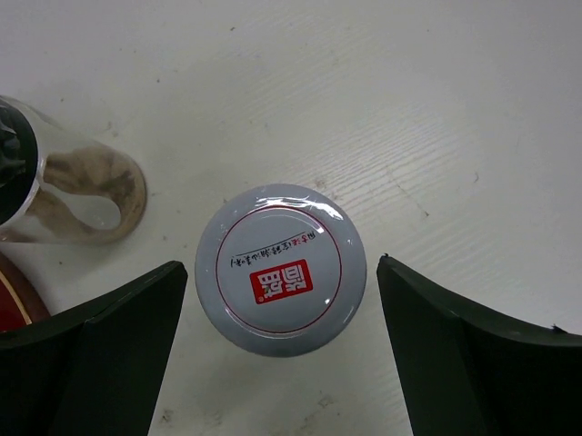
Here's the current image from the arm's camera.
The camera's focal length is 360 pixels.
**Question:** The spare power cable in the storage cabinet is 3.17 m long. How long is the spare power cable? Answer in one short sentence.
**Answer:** The spare power cable is 3.17 m long.

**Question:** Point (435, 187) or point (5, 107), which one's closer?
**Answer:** Point (5, 107) is in front.

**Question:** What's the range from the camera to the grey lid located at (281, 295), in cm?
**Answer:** About 12.4 cm from the camera.

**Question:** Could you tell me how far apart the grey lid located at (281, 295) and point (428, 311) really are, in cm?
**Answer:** Roughly 5.0 cm.

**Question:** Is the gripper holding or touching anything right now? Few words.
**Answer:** Nothing, fingers are open

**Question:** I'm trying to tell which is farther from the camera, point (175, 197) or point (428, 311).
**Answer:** Point (175, 197) is deeper.

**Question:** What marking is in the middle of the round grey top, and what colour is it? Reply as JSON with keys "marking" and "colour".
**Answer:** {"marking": "rectangular logo", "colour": "red"}

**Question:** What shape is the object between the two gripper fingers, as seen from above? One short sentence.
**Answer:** It looks round from above.

